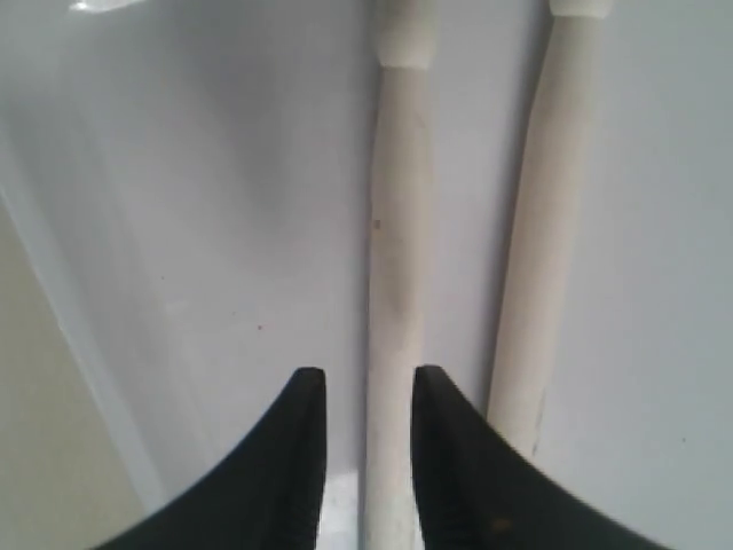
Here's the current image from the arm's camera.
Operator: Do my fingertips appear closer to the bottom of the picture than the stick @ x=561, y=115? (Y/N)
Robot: Y
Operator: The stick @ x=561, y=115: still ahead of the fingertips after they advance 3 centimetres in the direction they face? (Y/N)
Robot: Y
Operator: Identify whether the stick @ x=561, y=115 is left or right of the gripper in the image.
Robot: Right
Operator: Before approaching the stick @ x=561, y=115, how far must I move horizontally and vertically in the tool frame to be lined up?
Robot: 4.7 centimetres right and 5.7 centimetres up
